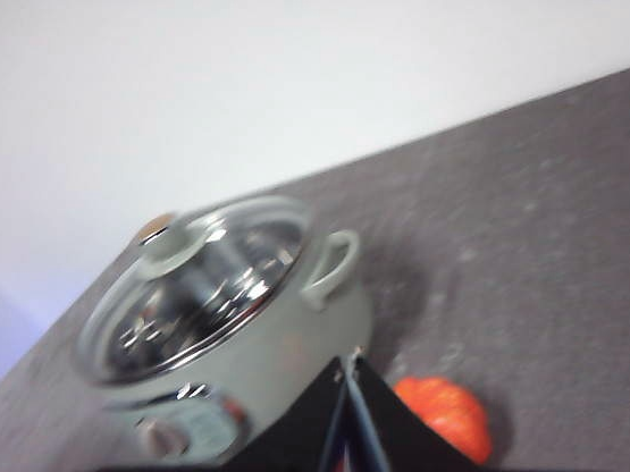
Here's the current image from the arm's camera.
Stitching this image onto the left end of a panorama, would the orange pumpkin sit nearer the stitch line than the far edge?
yes
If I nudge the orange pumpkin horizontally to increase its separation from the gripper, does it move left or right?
right
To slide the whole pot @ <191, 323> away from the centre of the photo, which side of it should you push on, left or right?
right
